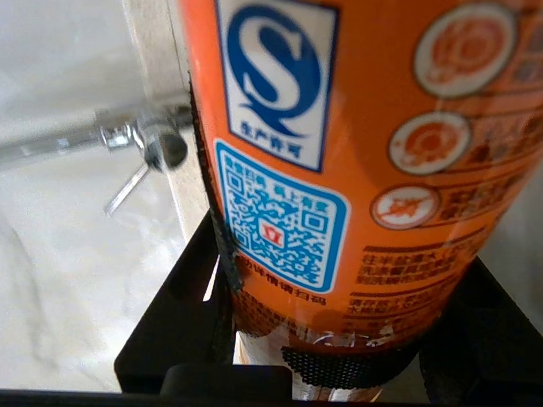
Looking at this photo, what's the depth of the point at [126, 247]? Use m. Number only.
0.584
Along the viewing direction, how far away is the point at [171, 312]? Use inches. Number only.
3.3
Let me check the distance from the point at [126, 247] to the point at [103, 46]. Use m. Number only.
0.293
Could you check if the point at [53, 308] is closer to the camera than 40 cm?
No
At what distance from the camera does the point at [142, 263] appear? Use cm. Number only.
61.6
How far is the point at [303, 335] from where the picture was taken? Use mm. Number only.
81
